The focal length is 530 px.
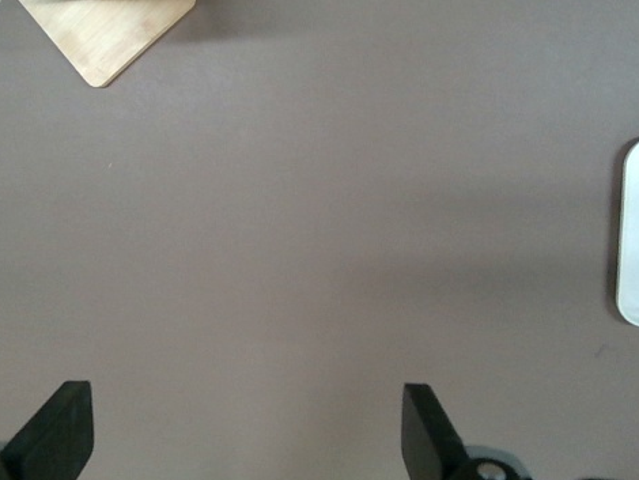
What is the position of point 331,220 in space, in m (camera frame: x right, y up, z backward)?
(0.013, 0.023, -0.621)

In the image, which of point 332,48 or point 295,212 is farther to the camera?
point 295,212

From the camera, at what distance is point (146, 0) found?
0.56m

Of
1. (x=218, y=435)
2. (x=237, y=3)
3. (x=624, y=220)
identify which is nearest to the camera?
(x=237, y=3)

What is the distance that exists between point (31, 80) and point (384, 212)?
0.44m

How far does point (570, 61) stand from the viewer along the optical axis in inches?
23.08

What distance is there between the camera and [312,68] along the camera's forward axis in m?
0.58

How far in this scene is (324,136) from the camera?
0.60 meters

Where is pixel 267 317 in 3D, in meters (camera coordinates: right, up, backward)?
(-0.064, -0.094, -0.645)

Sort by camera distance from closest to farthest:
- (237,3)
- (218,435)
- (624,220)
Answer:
(237,3) < (624,220) < (218,435)

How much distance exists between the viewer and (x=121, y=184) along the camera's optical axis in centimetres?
61.0

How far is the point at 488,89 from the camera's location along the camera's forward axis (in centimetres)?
59.1

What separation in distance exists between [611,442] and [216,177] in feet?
1.89

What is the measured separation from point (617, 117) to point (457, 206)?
0.20m

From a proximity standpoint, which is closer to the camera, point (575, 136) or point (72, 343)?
point (575, 136)

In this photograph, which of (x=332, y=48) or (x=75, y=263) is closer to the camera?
(x=332, y=48)

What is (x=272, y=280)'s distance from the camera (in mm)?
635

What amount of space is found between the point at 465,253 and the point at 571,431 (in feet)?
0.86

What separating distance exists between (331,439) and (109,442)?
0.29 m

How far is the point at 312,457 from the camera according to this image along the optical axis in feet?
2.24

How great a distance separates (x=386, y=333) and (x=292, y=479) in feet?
0.75

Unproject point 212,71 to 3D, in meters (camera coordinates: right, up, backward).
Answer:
(-0.122, 0.192, -0.584)

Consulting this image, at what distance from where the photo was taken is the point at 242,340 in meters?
0.65
